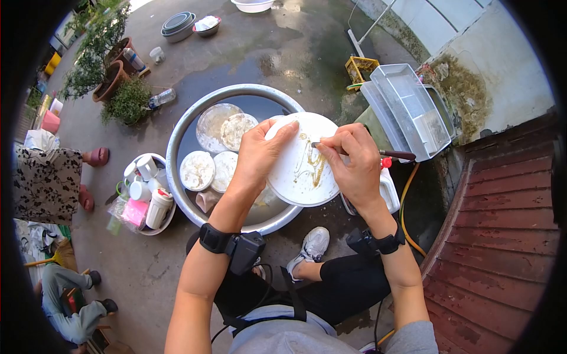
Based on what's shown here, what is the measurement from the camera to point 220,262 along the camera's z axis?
241 millimetres

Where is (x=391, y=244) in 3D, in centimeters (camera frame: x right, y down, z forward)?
(16.5, 9.8, 24.6)

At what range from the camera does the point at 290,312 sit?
375 mm

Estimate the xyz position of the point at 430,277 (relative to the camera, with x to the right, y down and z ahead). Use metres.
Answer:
(0.571, 0.381, 0.482)

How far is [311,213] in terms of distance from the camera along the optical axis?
731 millimetres

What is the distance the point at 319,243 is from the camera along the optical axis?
66.7 cm

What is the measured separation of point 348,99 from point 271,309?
0.930 m

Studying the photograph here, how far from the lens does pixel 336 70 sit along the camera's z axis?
922mm

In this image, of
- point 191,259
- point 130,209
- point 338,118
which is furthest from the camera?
point 338,118

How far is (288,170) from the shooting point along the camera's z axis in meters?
0.268

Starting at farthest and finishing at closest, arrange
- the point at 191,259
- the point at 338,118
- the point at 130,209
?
the point at 338,118, the point at 130,209, the point at 191,259

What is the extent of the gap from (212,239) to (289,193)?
0.428 ft

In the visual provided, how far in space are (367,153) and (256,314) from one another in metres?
0.440

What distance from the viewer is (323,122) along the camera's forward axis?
273 millimetres

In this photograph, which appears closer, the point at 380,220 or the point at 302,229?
the point at 380,220

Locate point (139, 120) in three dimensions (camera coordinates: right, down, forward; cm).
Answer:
(-81.1, -33.7, 69.6)

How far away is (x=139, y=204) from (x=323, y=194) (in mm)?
716

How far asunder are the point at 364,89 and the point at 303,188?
1.379 ft

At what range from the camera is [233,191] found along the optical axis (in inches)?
8.85

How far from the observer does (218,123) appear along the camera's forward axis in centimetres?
62.1

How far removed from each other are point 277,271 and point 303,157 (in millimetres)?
604

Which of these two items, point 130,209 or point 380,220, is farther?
point 130,209
